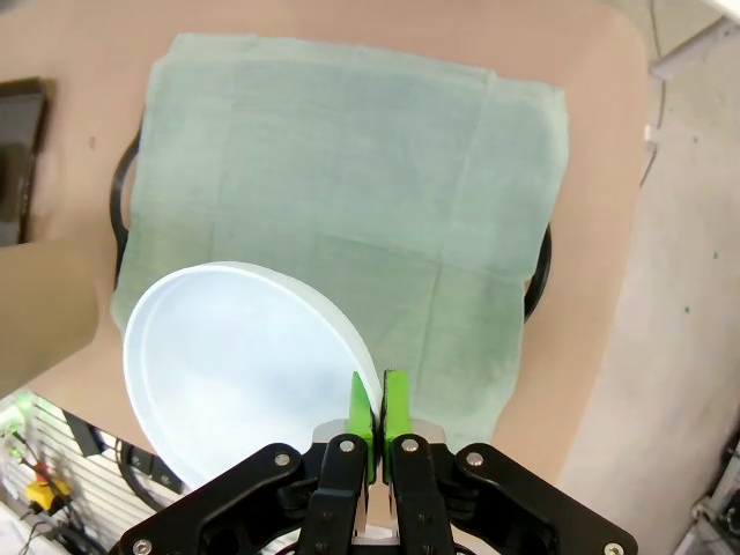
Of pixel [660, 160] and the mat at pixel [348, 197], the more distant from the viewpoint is pixel [660, 160].
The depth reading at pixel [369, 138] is 35.6 centimeters.
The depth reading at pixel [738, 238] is 112.9 centimeters.
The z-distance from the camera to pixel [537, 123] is 32.5 centimeters.
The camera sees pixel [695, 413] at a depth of 122.7 centimeters.
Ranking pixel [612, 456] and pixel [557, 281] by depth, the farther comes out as pixel [612, 456].
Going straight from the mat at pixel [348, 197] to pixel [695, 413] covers 162.4 centimeters.
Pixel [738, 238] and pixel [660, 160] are 45.8 centimeters apart.
